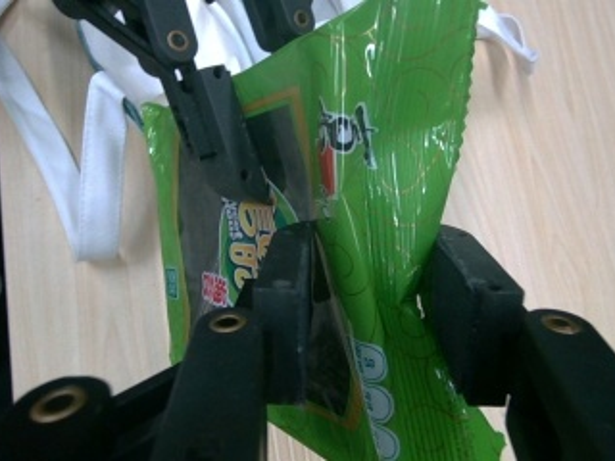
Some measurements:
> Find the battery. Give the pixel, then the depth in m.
No battery in view
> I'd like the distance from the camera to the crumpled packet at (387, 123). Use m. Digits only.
0.084
